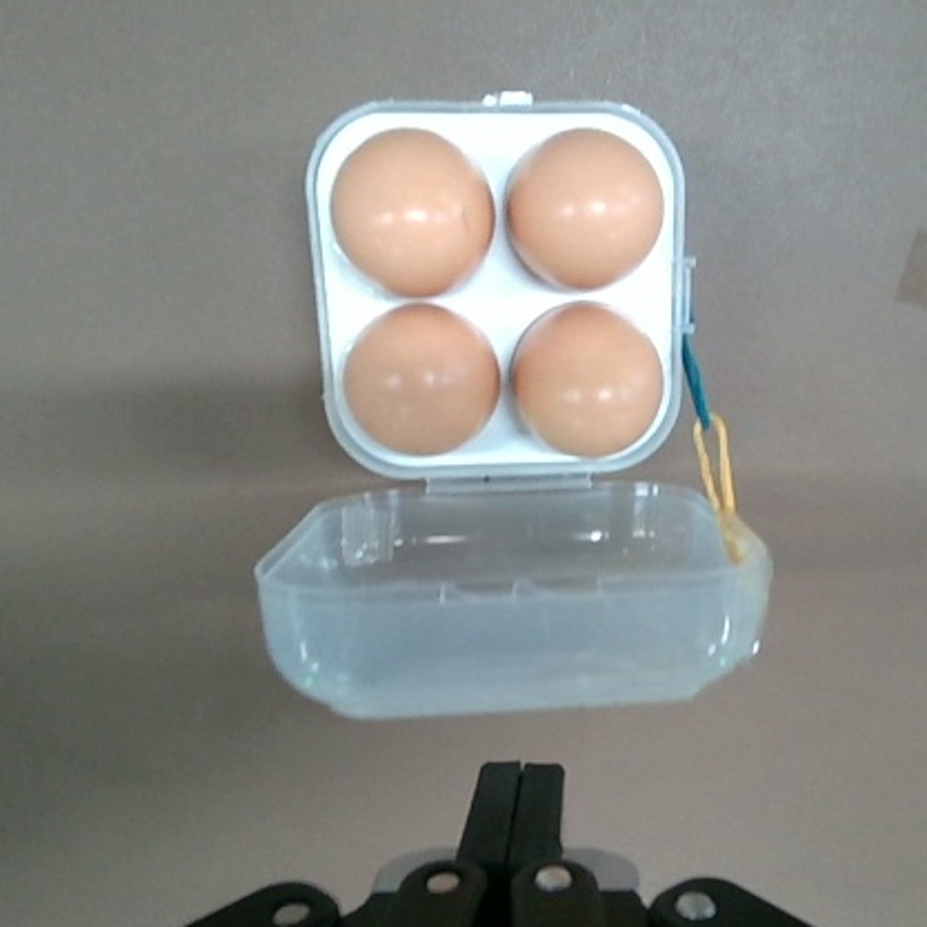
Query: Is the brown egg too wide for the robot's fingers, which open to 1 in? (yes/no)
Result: Yes
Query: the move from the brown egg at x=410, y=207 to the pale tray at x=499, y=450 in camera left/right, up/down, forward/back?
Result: Right 0.8 in, down 2.3 in and forward 1.2 in
